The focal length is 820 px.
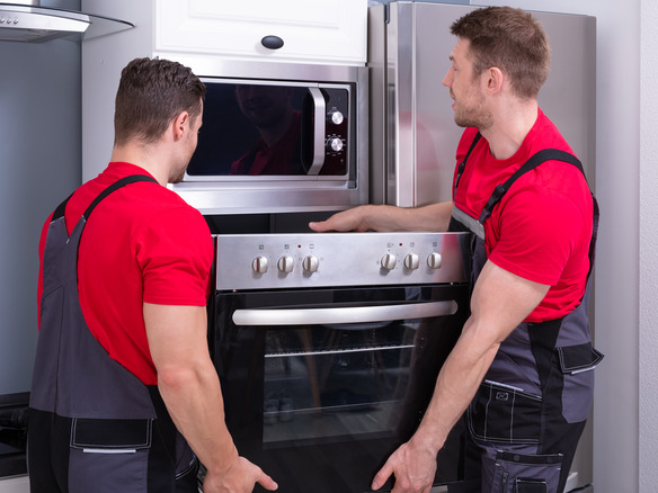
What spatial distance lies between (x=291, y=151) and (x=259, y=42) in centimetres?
27

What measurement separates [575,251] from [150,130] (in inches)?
30.7

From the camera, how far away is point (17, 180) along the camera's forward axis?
2.21 m

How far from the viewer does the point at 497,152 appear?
160 centimetres

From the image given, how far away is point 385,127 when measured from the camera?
6.62ft

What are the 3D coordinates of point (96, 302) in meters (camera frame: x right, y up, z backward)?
(-0.35, -0.08, -1.26)

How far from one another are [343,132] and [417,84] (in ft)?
0.73

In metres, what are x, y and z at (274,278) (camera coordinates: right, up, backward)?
(-0.10, -0.06, -1.49)

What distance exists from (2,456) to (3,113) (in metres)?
0.91

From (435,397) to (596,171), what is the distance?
0.90 m

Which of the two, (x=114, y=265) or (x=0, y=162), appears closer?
(x=114, y=265)

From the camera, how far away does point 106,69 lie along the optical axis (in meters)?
2.05

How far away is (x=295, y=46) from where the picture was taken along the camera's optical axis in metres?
1.97

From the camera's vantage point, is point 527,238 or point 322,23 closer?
point 527,238

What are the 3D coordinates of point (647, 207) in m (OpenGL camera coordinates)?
(0.75, 0.09, -1.89)

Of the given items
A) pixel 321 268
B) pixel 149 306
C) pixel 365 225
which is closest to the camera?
pixel 149 306

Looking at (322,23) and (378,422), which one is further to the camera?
(322,23)

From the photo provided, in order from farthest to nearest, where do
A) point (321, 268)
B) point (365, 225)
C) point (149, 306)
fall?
point (365, 225) > point (321, 268) > point (149, 306)

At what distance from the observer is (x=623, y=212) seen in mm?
1995

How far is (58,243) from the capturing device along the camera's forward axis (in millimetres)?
1320

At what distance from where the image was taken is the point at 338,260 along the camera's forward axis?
1536mm

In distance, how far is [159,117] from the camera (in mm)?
1356

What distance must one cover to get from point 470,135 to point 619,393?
2.54 ft
